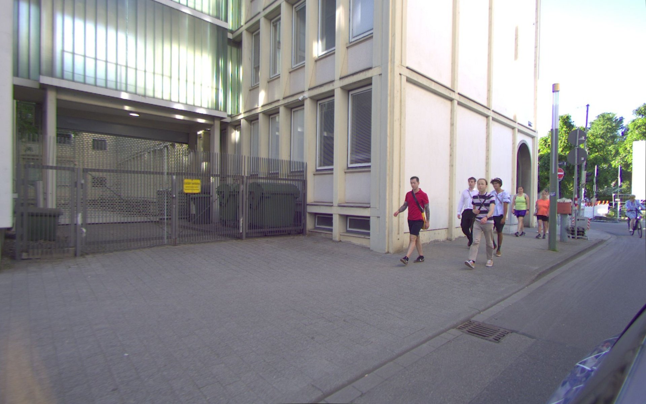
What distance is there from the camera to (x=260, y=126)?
1193 centimetres

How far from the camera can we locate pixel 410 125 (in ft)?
27.8

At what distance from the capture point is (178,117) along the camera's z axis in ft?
39.2

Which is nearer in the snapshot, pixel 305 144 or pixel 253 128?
pixel 305 144

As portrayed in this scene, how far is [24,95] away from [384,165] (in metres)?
11.3

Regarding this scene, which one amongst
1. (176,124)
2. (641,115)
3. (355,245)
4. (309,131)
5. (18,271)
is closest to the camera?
(18,271)

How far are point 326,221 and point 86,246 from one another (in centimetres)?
583

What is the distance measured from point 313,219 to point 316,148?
204cm

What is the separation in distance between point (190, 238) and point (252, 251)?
6.71 feet

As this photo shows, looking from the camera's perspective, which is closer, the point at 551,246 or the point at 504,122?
the point at 551,246

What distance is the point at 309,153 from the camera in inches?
393

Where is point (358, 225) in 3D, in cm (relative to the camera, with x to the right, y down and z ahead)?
(107, 69, 889)

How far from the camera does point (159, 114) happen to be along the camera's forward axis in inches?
458

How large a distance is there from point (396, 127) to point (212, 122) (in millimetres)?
7746

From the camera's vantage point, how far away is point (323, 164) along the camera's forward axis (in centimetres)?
1217

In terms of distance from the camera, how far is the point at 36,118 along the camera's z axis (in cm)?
1132

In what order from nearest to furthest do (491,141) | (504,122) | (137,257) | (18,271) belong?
(18,271) → (137,257) → (491,141) → (504,122)

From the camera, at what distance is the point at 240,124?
13.5m

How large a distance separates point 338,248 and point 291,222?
2.16m

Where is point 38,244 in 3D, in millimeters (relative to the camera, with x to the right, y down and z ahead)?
(-5970, 951, 7116)

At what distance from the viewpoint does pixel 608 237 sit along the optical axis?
12742 millimetres

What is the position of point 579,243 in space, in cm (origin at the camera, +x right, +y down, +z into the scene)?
(790, 134, 1012)
